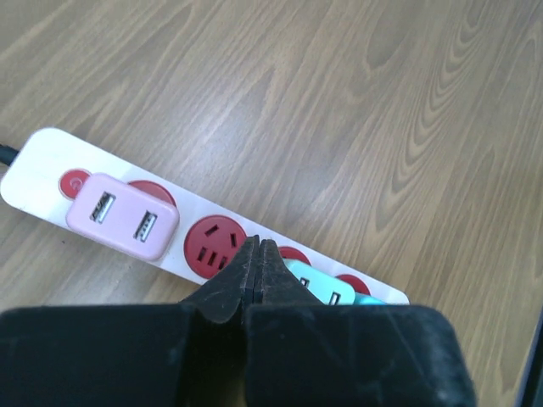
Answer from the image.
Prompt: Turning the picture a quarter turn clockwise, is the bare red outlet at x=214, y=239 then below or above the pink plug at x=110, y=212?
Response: Below.

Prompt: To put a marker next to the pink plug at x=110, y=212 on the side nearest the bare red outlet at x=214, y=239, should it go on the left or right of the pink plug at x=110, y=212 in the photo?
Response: Right.

